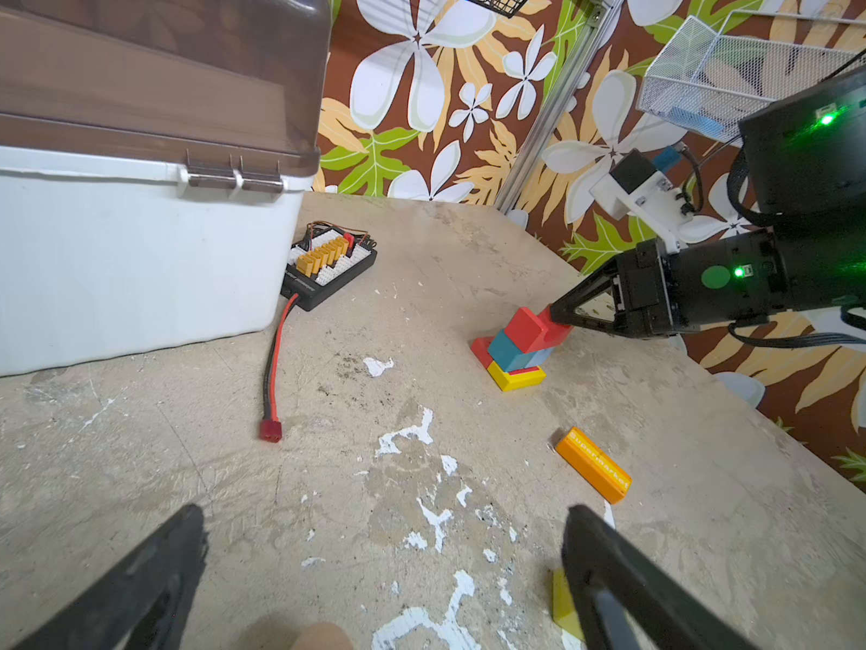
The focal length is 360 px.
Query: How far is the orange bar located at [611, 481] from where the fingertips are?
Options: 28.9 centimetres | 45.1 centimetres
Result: 28.9 centimetres
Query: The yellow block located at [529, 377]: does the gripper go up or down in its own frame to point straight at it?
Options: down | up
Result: down
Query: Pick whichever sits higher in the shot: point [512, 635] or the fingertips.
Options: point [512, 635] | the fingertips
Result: the fingertips
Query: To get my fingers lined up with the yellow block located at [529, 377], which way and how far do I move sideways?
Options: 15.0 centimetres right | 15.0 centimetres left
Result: 15.0 centimetres right
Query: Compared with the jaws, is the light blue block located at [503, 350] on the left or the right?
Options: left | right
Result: right
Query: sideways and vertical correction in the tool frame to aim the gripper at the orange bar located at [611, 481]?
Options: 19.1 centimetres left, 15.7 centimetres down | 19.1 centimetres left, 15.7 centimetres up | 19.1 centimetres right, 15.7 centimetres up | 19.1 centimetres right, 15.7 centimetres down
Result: 19.1 centimetres right, 15.7 centimetres down
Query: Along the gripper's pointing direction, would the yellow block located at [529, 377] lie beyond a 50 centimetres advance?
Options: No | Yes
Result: No
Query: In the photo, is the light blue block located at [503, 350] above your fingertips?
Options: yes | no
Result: yes
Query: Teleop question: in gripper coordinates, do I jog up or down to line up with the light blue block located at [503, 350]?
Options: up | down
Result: down
